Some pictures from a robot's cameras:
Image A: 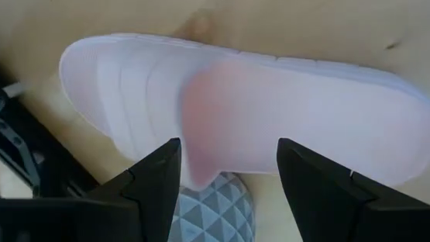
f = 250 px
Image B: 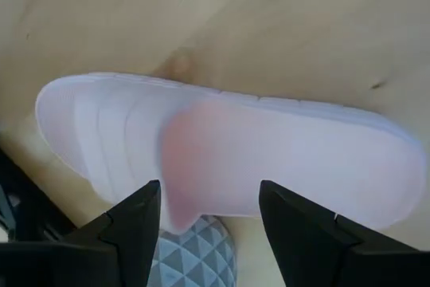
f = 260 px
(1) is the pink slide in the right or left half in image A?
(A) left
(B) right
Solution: (B)
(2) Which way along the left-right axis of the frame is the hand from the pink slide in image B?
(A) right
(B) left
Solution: (B)
